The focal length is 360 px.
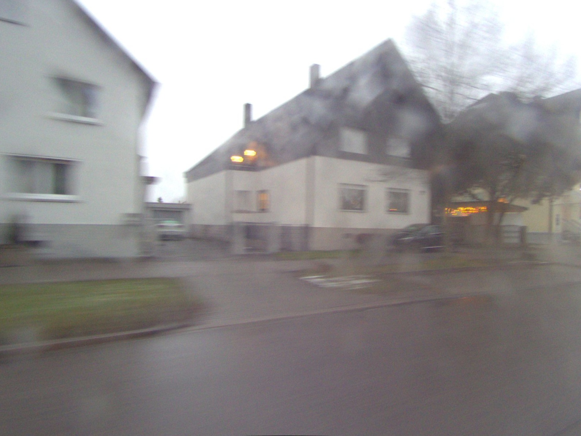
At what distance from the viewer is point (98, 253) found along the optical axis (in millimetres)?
12587

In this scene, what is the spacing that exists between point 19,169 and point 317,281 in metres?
10.4

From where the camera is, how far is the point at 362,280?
874 centimetres

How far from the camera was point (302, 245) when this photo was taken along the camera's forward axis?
16759 millimetres

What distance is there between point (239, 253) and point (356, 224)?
7.09m

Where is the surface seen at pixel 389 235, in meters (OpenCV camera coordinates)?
(4.96, 0.85, 17.96)

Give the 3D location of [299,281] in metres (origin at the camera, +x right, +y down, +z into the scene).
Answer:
(0.21, 1.48, 8.74)

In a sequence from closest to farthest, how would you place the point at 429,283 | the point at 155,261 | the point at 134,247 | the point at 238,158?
the point at 429,283 < the point at 155,261 < the point at 134,247 < the point at 238,158

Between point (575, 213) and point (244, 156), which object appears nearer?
point (244, 156)

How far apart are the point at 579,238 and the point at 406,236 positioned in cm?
1903

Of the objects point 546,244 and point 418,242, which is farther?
point 546,244

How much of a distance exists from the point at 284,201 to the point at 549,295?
13323 mm

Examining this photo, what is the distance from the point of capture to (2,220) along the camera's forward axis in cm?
1119

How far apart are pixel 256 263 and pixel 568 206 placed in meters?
29.9

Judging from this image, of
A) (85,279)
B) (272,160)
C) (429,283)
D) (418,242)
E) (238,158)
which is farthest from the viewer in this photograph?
(238,158)

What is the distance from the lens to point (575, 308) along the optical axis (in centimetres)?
655

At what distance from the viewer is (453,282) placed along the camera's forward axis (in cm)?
933

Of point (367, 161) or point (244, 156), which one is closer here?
point (367, 161)

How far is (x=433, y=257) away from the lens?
12782mm

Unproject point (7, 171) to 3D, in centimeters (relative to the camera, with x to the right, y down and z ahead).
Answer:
(-911, -144, 1149)

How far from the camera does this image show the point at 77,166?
1239 centimetres

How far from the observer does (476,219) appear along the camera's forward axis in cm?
2346

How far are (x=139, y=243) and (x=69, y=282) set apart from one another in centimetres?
611
